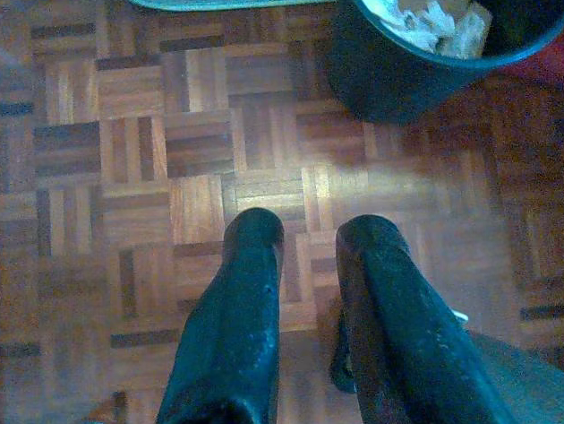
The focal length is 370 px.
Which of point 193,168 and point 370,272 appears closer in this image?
point 370,272

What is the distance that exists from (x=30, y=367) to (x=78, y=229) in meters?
0.244

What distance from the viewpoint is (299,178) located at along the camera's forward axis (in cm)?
64.4

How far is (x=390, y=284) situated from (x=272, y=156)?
59.2cm

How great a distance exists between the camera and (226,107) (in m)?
0.651

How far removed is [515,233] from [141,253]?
0.665 m

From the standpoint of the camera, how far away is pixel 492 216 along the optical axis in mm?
647

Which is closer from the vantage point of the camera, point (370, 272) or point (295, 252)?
point (370, 272)

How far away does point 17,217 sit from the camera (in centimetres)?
64.1

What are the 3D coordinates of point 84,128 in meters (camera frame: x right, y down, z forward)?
(-0.353, -0.149, 0.649)

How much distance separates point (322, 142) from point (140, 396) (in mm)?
537

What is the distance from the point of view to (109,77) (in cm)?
65.8

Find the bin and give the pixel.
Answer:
(417, 60)

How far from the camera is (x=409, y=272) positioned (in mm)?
65

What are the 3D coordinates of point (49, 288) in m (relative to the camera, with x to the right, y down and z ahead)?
(-0.403, 0.132, 0.628)

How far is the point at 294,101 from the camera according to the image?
0.653m

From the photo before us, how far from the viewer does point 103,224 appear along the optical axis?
636mm

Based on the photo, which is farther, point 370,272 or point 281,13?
point 281,13
